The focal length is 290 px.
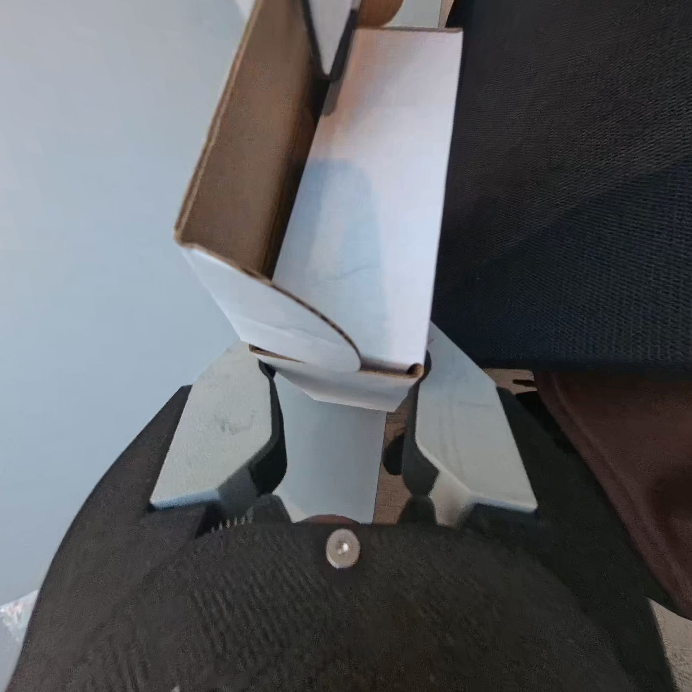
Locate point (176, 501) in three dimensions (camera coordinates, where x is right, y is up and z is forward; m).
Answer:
(-0.035, -0.032, 0.060)

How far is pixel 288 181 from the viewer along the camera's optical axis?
92mm

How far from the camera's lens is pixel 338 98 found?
9.6cm

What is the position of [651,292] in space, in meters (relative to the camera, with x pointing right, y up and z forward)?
(0.111, 0.019, 0.106)

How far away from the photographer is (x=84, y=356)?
0.201 meters

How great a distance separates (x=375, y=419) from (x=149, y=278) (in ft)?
0.637

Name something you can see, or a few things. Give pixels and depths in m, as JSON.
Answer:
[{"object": "pale table", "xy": [93, 262], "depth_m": 0.207}]

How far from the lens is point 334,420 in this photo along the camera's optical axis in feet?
0.698

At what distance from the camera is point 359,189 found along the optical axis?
0.290 feet

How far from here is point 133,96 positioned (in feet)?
0.719

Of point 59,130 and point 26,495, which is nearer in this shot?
point 26,495

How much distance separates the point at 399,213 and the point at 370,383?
53 mm

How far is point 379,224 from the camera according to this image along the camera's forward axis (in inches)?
3.37

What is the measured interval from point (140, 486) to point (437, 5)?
391 millimetres

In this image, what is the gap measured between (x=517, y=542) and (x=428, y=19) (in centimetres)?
37.0

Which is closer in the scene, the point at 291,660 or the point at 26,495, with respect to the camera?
the point at 291,660

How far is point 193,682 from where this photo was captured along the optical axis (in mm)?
37
